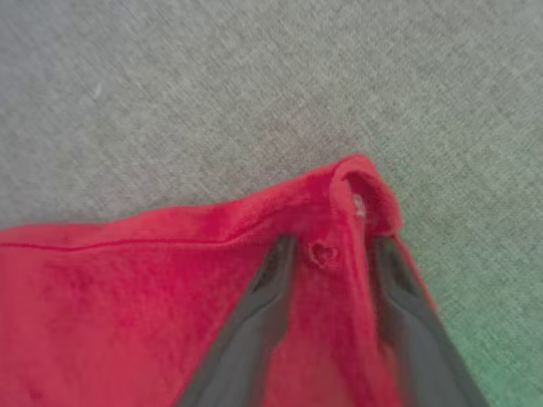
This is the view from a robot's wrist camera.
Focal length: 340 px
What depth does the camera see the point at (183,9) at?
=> 109 mm.
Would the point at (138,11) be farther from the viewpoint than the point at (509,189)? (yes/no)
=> Yes.
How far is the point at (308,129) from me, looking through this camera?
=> 101 mm.
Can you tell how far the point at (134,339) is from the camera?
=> 103 mm.
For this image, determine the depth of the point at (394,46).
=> 98 mm.
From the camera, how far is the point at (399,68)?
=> 97 mm.
